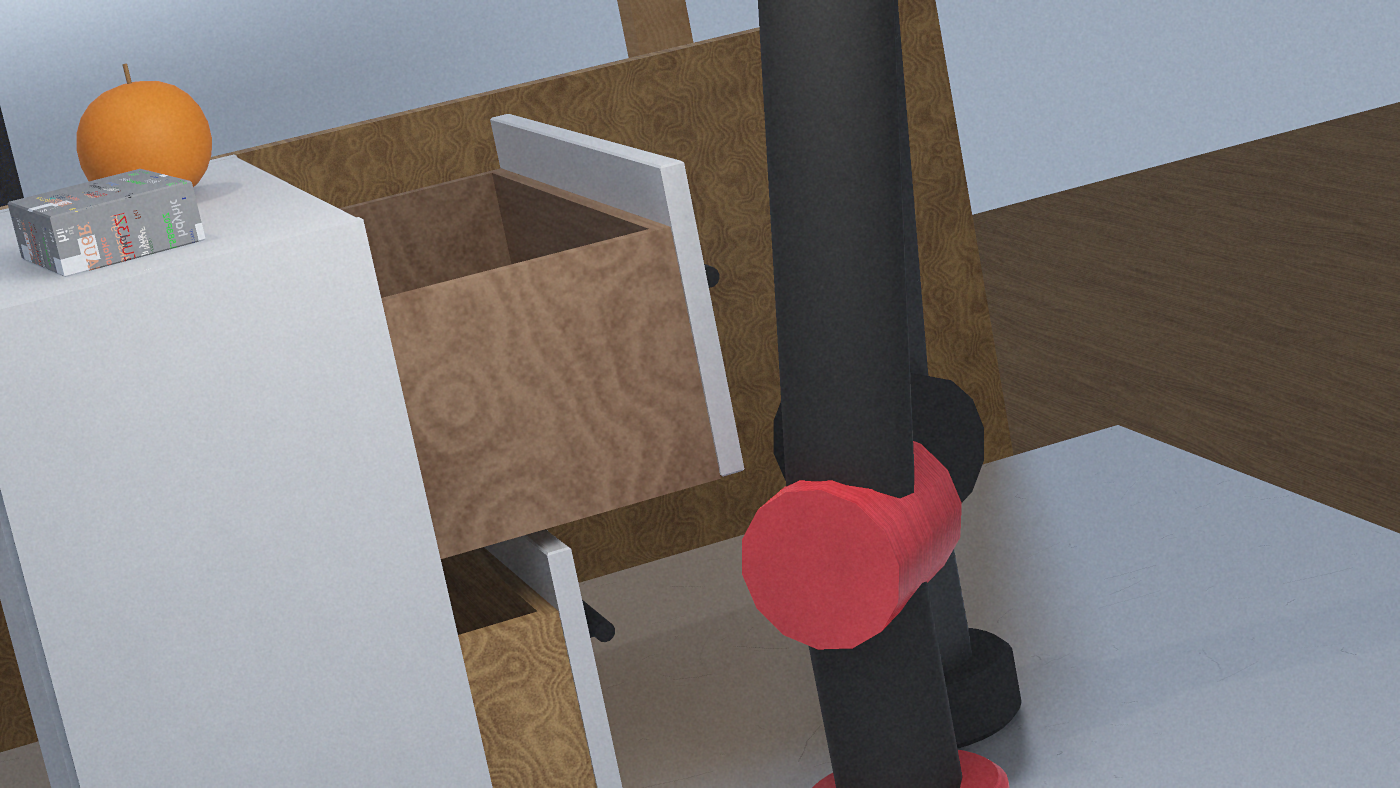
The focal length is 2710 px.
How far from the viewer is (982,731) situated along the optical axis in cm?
138.2

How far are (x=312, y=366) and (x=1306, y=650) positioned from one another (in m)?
0.553

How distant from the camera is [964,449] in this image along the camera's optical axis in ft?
4.484

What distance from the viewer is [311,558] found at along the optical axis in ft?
4.025

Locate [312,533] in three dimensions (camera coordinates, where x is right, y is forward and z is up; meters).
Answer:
(-0.175, 1.225, -0.063)

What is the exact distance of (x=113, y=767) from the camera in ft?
3.979

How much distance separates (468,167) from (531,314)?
0.685 m

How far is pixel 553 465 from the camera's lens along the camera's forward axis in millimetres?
1275

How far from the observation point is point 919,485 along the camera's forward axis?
121.9 centimetres

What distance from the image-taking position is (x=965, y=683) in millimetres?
1376

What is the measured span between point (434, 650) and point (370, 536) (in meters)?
0.063

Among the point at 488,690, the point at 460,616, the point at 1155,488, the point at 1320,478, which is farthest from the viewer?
the point at 1320,478

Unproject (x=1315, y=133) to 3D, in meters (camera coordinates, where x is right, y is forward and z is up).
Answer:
(1.500, 6.604, 0.635)

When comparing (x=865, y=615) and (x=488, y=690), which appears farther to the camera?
(x=488, y=690)

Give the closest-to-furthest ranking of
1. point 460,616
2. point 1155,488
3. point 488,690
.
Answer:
point 488,690, point 460,616, point 1155,488

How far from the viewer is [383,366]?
1223mm

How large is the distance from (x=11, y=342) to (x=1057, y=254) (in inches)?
189.97

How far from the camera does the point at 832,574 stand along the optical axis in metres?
1.191

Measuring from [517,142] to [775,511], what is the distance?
1.274 feet

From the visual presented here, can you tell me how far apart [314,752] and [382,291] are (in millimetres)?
366

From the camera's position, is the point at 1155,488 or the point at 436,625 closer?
the point at 436,625

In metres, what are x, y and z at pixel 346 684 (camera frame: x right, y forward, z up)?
(-0.162, 1.242, -0.133)
